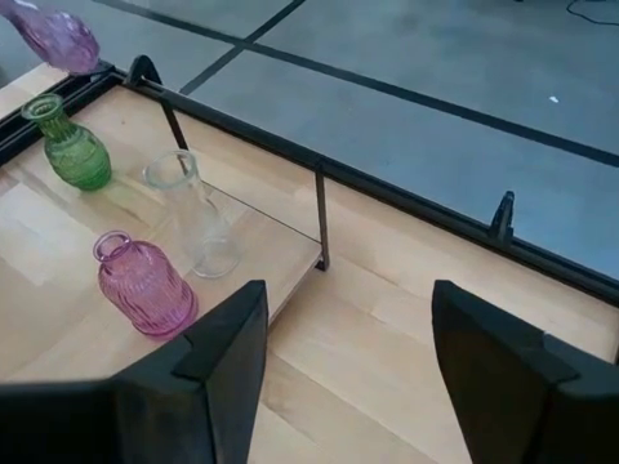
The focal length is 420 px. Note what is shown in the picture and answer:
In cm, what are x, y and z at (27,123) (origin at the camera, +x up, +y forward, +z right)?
(18.3, 70.3, -47.3)

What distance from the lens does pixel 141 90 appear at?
73.2 centimetres

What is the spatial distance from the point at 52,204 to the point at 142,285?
1.129 ft

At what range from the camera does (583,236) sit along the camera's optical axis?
4.731 feet

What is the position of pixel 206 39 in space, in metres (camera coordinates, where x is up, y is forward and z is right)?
(1.090, 2.363, -0.578)

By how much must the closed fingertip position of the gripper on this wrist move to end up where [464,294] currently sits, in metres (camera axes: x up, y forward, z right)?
(0.004, -0.016, 0.023)

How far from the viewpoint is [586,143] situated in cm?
169.8

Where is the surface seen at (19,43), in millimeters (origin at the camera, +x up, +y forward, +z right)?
(1091, 2415, -1672)

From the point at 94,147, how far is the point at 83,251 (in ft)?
0.483

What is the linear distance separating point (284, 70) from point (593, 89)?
4.821 ft

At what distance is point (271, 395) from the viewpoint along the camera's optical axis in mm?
427

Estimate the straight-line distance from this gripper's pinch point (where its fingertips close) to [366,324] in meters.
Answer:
0.367

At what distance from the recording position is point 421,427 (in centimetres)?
39.8

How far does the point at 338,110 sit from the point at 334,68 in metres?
0.327

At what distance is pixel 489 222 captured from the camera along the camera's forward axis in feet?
1.675

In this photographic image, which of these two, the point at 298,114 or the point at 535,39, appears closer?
the point at 298,114

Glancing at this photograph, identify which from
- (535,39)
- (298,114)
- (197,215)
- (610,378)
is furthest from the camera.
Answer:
(535,39)

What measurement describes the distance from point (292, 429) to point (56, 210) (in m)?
0.451

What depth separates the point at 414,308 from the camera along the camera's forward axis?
467mm

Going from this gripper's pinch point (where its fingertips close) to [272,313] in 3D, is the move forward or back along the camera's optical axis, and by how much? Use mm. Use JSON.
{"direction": "forward", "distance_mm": 325}

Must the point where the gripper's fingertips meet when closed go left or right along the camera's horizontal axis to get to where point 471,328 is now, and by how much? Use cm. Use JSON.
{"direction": "right", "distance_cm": 2.1}

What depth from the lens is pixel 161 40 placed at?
2.393 meters

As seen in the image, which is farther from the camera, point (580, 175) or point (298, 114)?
point (298, 114)

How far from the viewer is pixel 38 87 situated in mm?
764

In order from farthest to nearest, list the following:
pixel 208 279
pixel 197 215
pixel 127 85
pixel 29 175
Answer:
pixel 127 85 → pixel 29 175 → pixel 208 279 → pixel 197 215

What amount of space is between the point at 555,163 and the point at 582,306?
4.684 ft

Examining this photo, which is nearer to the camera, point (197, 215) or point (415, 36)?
point (197, 215)
